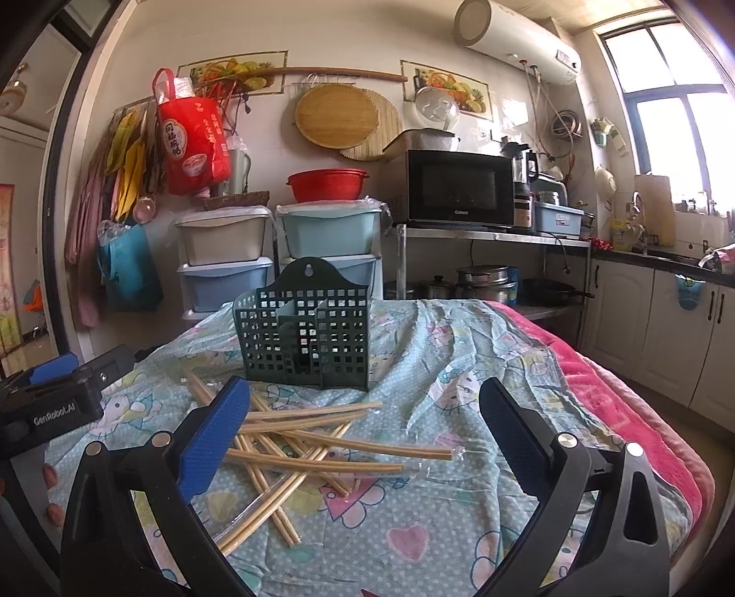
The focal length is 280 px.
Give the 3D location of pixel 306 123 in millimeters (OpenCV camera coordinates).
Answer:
(-255, -781, 1037)

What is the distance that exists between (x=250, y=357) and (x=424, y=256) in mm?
1123

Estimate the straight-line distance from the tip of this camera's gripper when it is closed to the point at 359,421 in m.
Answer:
0.18

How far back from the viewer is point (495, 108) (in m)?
1.28

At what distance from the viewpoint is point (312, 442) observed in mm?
237

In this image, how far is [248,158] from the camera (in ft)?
3.43

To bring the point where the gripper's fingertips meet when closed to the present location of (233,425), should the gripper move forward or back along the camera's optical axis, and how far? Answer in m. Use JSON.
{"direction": "back", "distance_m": 0.038}

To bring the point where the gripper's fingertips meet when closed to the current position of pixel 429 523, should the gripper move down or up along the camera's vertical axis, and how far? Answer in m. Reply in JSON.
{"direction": "down", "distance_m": 0.118}

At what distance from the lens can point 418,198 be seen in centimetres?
90.0

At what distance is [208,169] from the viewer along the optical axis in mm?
856

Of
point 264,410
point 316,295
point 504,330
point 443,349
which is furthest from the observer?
point 504,330

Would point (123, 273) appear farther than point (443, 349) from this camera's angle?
Yes

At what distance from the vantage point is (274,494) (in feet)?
0.54

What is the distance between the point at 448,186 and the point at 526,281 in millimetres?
868

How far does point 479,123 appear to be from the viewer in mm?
1275

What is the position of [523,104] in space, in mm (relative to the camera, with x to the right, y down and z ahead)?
(1056, -1315, 1312)

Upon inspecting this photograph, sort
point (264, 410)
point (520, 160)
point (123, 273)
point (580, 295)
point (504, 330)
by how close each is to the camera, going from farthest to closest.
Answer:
point (580, 295)
point (520, 160)
point (123, 273)
point (504, 330)
point (264, 410)

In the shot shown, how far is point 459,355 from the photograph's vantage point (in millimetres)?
418

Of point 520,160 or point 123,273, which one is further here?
point 520,160

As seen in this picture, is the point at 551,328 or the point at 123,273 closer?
the point at 123,273

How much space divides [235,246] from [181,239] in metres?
0.21

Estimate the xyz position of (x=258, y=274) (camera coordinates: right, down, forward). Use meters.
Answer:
(-0.349, -0.091, 0.877)

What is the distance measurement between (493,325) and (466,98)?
1.42 metres

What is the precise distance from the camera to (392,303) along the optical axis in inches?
29.87

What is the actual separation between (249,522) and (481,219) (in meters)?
0.99

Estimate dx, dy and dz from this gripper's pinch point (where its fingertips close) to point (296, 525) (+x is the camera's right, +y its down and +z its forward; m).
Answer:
(-0.049, 0.121, 0.020)

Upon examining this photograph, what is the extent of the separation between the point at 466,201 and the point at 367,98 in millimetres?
731
